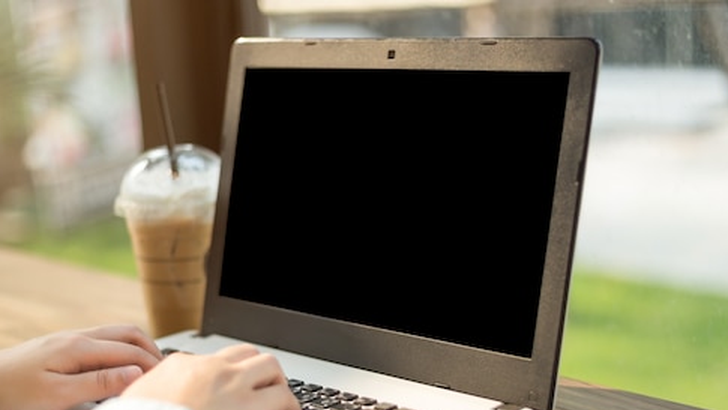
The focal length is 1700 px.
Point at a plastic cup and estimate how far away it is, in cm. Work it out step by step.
Location: (171, 232)
Edges: (170, 334), (174, 146)
Size in the image = √((174 − 170)² + (334 − 146)²) = 188 px
Physical size ≈ 15.8 cm
Depth = focal length × physical size / size in the image = 1700 × 15.8 / 188 = 142.9 cm
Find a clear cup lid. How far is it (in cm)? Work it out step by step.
Location: (170, 188)
Edges: (116, 198), (218, 171)
Size in the image = √((218 − 116)² + (198 − 171)²) = 106 px
Physical size ≈ 8.8 cm
Depth = focal length × physical size / size in the image = 1700 × 8.8 / 106 = 141.1 cm
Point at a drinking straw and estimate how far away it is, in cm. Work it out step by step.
Location: (168, 128)
Edges: (159, 81), (176, 176)
Size in the image = √((176 − 159)² + (176 − 81)²) = 97 px
Physical size ≈ 8.0 cm
Depth = focal length × physical size / size in the image = 1700 × 8.0 / 97 = 140.2 cm
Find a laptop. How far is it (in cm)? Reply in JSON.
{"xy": [382, 268], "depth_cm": 125.0}
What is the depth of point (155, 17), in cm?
175.9
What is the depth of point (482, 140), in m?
1.190
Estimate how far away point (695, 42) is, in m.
1.585
